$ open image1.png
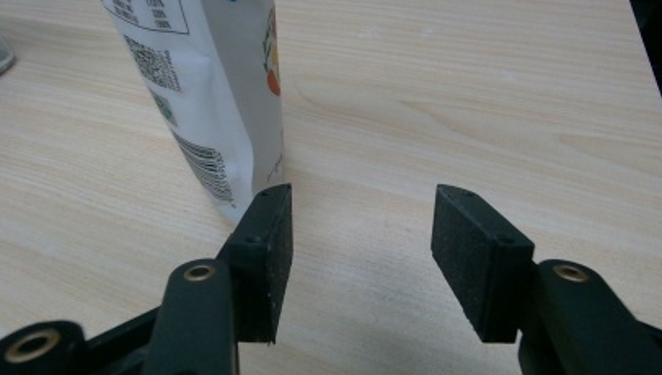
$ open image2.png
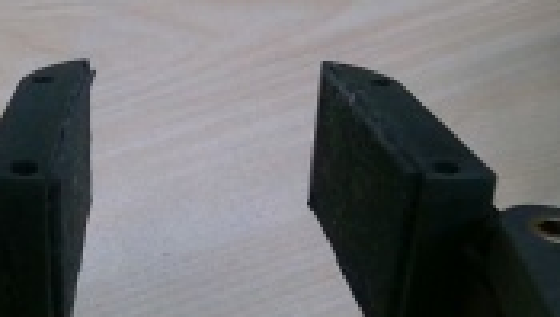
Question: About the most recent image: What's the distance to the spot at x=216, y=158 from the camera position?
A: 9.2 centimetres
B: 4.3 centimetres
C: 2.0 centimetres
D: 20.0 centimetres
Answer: D

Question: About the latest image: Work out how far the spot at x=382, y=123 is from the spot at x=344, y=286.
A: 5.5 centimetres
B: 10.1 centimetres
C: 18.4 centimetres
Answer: B

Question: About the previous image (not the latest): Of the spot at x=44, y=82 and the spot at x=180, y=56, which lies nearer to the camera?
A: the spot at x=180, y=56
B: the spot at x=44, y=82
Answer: A

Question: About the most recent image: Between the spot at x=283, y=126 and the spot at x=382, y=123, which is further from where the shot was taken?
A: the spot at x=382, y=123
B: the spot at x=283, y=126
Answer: B

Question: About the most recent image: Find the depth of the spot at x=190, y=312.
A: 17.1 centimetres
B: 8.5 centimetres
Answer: A

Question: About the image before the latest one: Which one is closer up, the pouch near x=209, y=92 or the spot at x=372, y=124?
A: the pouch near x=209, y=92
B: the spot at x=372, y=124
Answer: A

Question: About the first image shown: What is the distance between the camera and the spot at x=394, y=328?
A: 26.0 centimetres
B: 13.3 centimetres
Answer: B

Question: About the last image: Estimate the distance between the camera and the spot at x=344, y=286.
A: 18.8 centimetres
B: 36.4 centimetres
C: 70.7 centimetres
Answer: A

